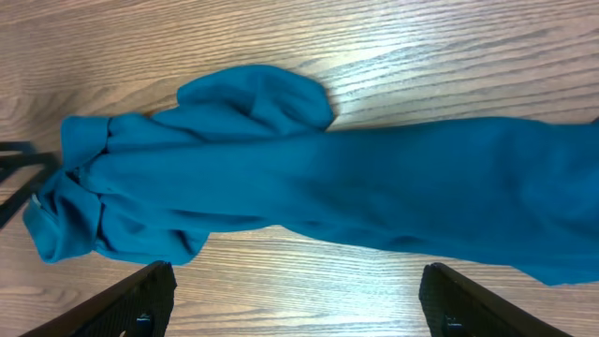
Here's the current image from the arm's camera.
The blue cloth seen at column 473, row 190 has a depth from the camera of 26.3 cm.
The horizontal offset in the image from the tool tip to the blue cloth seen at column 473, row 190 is 15.3 cm to the right.
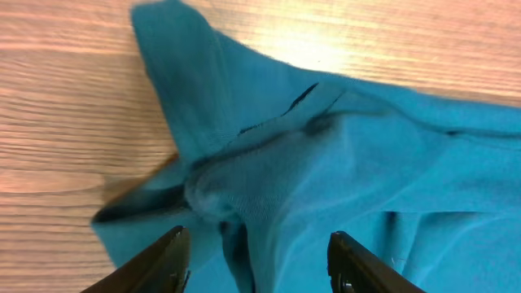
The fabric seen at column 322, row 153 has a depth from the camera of 18.2 cm.
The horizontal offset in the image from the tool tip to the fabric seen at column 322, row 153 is 4.3 cm to the right.
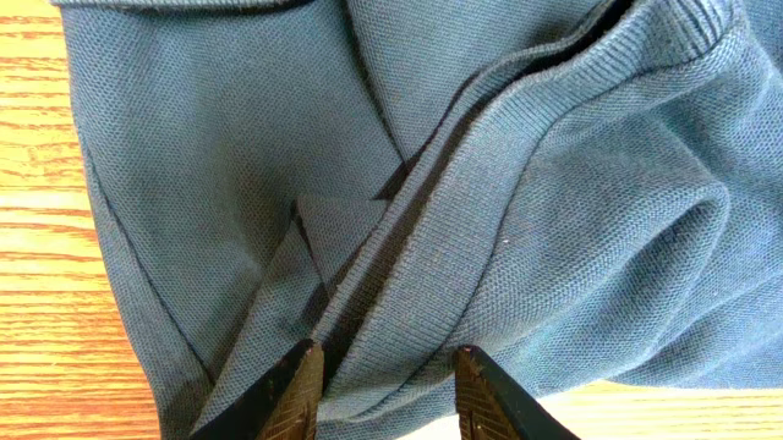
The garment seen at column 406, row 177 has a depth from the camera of 12.4 cm.
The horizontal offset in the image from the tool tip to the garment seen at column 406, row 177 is 0.5 cm to the right.
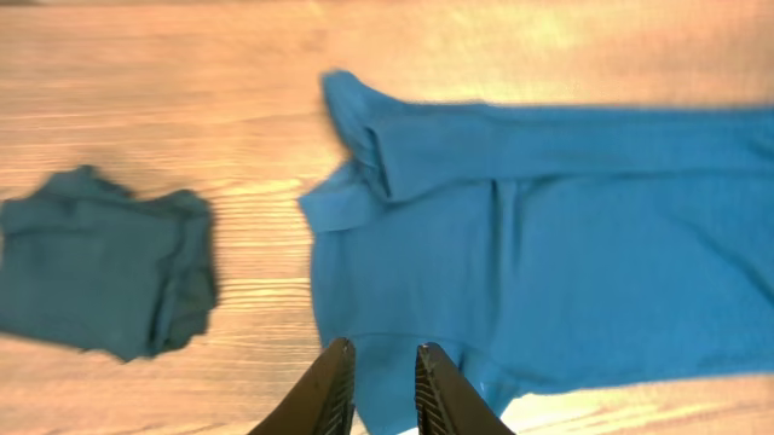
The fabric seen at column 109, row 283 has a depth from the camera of 40.2 cm.
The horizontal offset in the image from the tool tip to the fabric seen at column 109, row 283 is 28.8 cm to the left.
